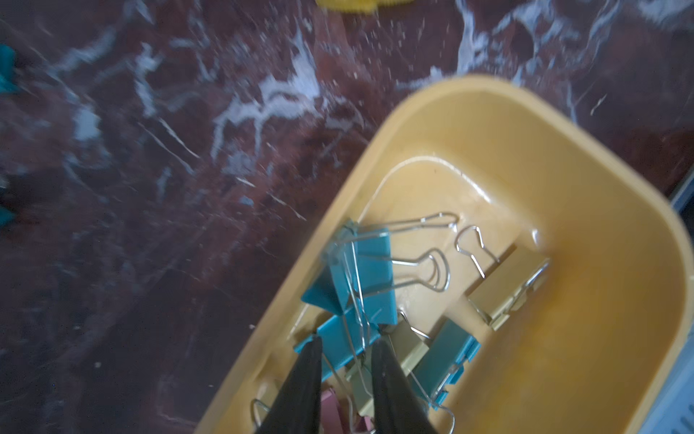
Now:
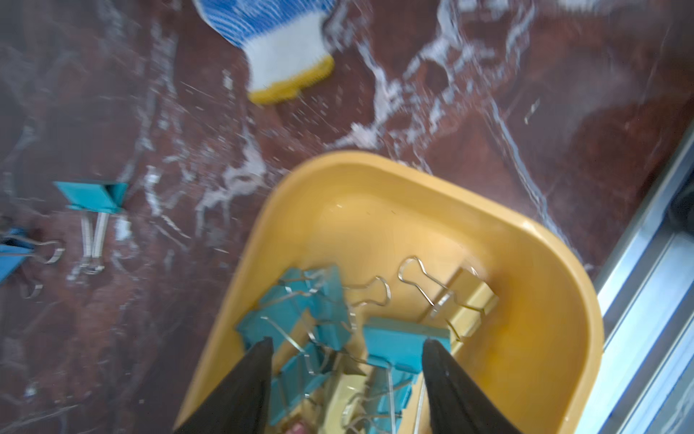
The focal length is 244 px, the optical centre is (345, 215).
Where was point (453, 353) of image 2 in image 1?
[498, 327]
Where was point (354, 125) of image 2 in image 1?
[433, 69]
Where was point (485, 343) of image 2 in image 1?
[527, 316]
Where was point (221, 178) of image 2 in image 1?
[257, 89]
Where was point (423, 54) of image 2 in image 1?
[515, 14]
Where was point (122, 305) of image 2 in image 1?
[77, 233]
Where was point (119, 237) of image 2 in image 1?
[80, 135]
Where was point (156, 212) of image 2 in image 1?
[150, 112]
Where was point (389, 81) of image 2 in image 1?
[478, 32]
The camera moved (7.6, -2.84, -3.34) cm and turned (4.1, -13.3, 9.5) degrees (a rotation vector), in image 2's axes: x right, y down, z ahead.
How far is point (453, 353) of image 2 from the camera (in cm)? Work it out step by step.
Same point in image 1: (498, 327)
Lens distortion: small, but non-square pixels can throw off triangulation
Estimated depth ≈ 16.5 cm
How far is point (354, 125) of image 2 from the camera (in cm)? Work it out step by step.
Same point in image 1: (433, 69)
Lens distortion: small, but non-square pixels can throw off triangulation
Estimated depth ≈ 19.2 cm
